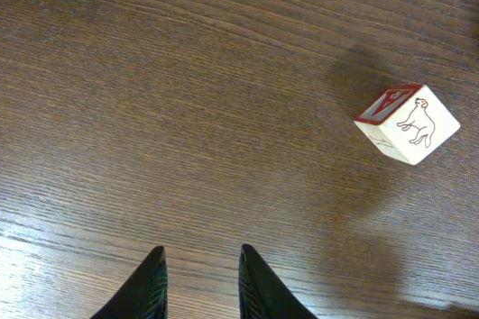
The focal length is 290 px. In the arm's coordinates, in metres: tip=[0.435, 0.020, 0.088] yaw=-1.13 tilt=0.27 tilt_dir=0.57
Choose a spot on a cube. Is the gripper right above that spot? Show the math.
Cube: pixel (408, 123)
Where the gripper would land: (209, 182)
Gap right in the picture ≈ 0.101 m
Gap up in the picture ≈ 0.041 m
Picture right, in the arm's axes = (cos(yaw), sin(yaw)) = (cos(-1.13), sin(-1.13)) = (0.427, -0.904)
Picture up, in the arm's axes = (-sin(yaw), cos(yaw)) = (0.904, 0.427)
Move = gap right × picture right + gap up × picture up = 0.101 × (0.427, -0.904) + 0.041 × (0.904, 0.427) = (0.080, -0.074) m
Goal = tip + move = (0.435, 0.020) + (0.080, -0.074) = (0.515, -0.054) m
Distance to move = √(0.080² + (-0.074)²) = 0.109 m
Lined up (within 0.02 m)? 0.109 ≥ 0.02, so no
